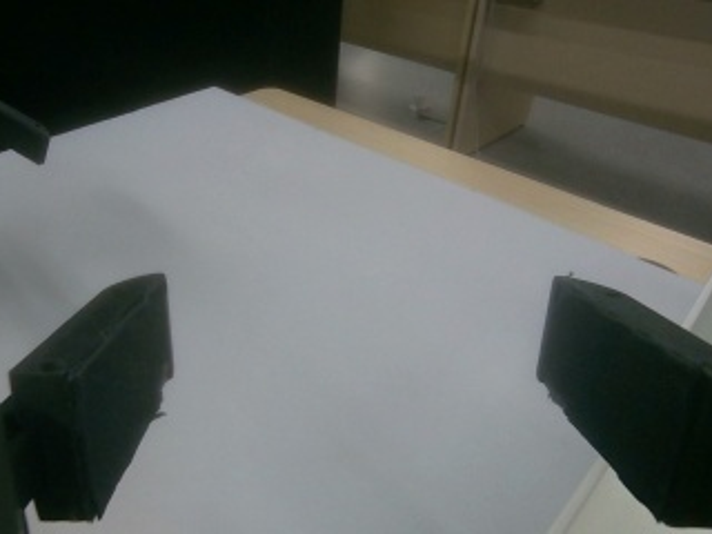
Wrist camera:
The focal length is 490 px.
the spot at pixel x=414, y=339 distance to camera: 30.4 centimeters.
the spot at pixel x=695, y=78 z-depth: 133.7 centimeters.
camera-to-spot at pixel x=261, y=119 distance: 56.1 centimeters.
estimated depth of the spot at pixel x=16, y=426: 5.9 centimeters.
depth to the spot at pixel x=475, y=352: 29.8 centimeters.
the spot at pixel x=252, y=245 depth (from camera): 37.2 centimeters.
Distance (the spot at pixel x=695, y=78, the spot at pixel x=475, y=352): 142.2 centimeters.
